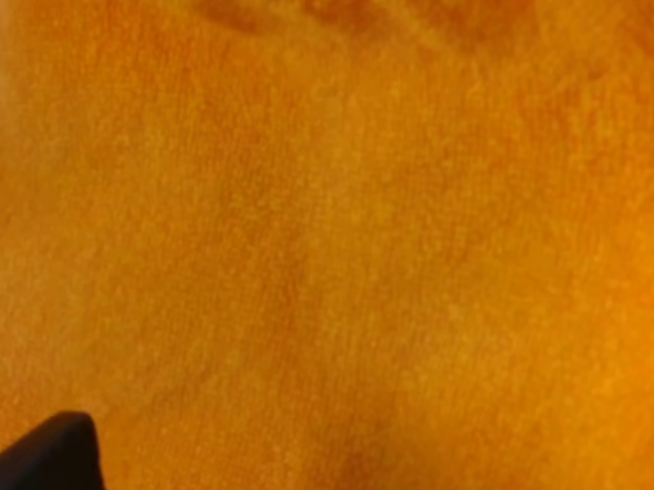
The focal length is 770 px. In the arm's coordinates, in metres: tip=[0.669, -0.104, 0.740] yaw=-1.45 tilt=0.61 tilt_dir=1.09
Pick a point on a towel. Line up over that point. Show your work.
Towel: pixel (387, 225)
Spot straight below the gripper: (444, 412)
Offset right in the image ~ -0.012 m
Offset up in the image ~ 0.031 m
Image right, in the arm's axes = (cos(yaw), sin(yaw)) = (cos(-1.45), sin(-1.45)) = (0.121, -0.993)
Image up, in the arm's axes = (-sin(yaw), cos(yaw)) = (0.993, 0.121)
Move = offset right * image right + offset up * image up = -0.012 * (0.121, -0.993) + 0.031 * (0.993, 0.121) = (0.029, 0.016) m
New position = tip + move = (0.669, -0.104) + (0.029, 0.016) = (0.698, -0.088) m
Distance to move = sqrt(0.029**2 + 0.016**2) = 0.033 m
Lined up before the move (within 0.02 m)? 0.033 >= 0.02, so no
